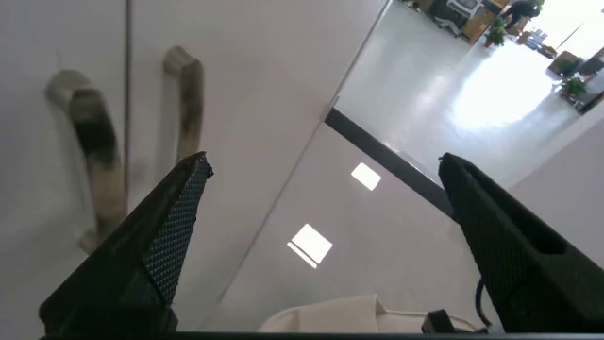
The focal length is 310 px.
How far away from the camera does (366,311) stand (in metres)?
0.293
